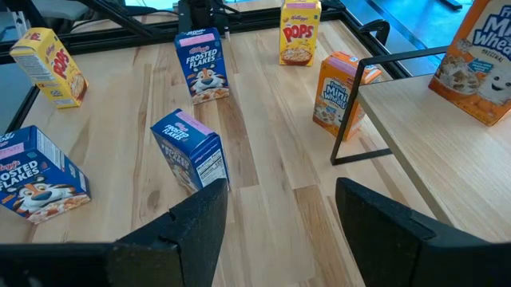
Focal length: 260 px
- I need the approach-axis distance from the fingertips to the blue box at (197, 43). Answer in centimeters. Reply in plain English.
- 34.6 centimetres ahead.
- Ignoring left-right and up-down, how far ahead of the fingers along the gripper's axis is the orange cereal box at (339, 64), in centimeters? Reply in plain English.
- Estimated 27.8 centimetres.
- From the hand camera, give the blue box at (197, 43)'s vertical offset from the gripper centerline. Answer in centimeters. Reply in plain English.
- Moving 6.2 centimetres up aligns it.
- To get the tool pointing straight at the orange cereal box at (339, 64), which way do I go and by how much, in centimeters? Reply in plain English.
- The move is 9.8 centimetres right and 3.3 centimetres up.
